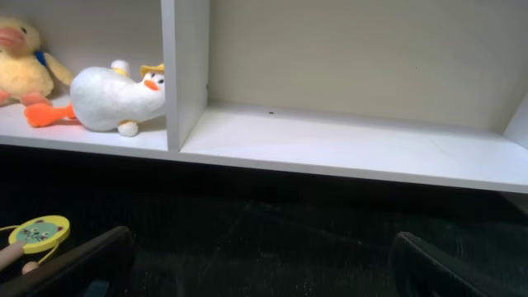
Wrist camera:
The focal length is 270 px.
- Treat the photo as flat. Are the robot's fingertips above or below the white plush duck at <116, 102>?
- The robot's fingertips appear below the white plush duck at <116, 102> in the photo.
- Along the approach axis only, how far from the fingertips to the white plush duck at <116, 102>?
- 21.5 centimetres more.
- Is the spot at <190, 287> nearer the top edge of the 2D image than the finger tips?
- No.
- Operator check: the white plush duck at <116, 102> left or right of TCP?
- Left, no doubt.
